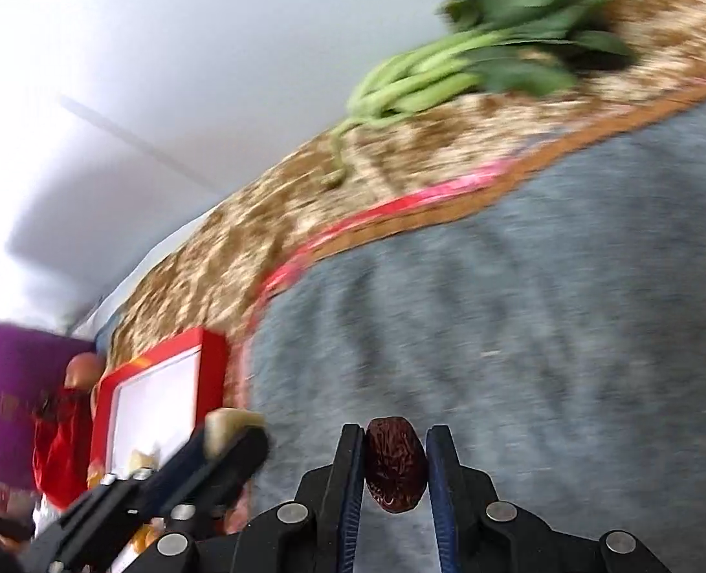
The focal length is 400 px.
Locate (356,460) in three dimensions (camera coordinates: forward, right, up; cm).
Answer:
(9.6, 0.0, -4.5)

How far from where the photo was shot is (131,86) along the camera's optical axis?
10.87 inches

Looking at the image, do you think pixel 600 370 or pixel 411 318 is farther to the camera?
pixel 411 318

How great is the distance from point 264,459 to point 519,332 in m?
0.119

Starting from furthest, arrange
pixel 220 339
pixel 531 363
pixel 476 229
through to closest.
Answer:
pixel 220 339 > pixel 476 229 > pixel 531 363

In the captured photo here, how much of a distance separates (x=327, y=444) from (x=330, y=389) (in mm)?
31

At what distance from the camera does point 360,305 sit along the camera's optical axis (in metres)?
0.212

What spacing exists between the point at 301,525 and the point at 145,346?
40.9 centimetres

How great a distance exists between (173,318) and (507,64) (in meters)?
0.364

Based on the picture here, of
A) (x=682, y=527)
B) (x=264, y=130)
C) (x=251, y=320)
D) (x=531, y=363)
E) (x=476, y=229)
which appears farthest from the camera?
(x=264, y=130)

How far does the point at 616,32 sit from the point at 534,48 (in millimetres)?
87

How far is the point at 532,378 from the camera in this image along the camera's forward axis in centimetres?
14.8

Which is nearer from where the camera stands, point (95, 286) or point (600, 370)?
point (600, 370)

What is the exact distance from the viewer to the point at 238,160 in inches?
14.44

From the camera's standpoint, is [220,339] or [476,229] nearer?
[476,229]

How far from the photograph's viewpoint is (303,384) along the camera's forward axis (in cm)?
22.7

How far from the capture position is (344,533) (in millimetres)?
70

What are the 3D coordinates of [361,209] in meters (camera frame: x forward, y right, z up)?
(0.244, 0.005, 0.047)

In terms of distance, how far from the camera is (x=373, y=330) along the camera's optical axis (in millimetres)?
205

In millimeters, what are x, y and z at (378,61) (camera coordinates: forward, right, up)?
(267, 15, 171)

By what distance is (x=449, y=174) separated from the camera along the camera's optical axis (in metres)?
0.219

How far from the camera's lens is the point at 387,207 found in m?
0.225
